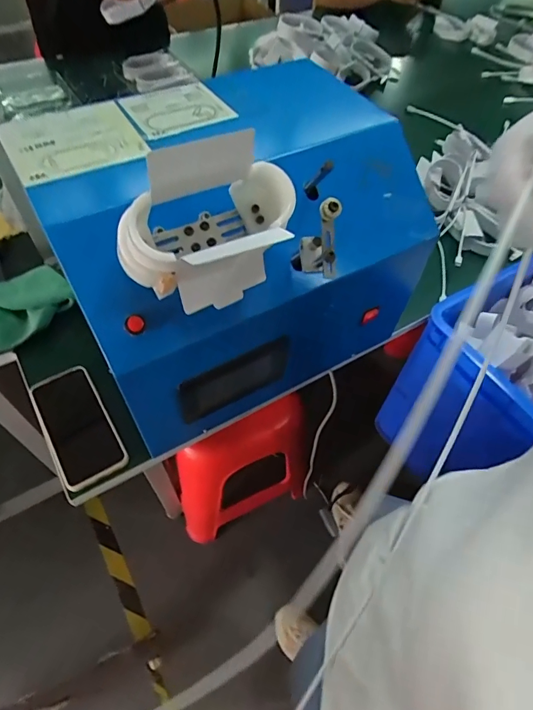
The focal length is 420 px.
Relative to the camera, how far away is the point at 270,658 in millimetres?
1049

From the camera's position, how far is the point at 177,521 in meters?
1.184

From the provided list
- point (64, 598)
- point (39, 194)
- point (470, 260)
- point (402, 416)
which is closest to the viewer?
point (39, 194)

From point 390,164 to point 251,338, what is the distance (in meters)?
0.253

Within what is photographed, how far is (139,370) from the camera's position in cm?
38.5

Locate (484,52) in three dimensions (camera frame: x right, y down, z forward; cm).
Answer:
(69.6, -96.7, 138.3)

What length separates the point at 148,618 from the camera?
1.063m

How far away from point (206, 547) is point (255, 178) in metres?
1.107

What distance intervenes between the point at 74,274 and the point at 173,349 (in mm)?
106

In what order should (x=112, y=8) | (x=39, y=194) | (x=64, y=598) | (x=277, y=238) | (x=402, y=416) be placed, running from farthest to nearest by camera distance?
(x=64, y=598) > (x=112, y=8) > (x=402, y=416) > (x=39, y=194) > (x=277, y=238)

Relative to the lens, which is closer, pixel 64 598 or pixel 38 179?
pixel 38 179

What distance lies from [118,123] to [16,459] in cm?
90.1

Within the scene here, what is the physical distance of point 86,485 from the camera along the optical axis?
515 millimetres

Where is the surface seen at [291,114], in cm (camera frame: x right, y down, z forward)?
(3.9, -37.8, 67.2)

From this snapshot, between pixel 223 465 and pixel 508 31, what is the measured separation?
1.632 metres

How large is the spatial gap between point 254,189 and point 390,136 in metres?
0.219

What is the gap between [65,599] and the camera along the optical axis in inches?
49.62

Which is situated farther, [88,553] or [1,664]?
[88,553]

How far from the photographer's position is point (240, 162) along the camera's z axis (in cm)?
32.5

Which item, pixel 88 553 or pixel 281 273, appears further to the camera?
pixel 88 553

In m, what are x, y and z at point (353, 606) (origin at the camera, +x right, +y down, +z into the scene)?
(0.074, 0.216, 0.355)

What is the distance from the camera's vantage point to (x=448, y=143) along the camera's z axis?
101.1 cm

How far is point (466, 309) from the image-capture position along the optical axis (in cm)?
73.6
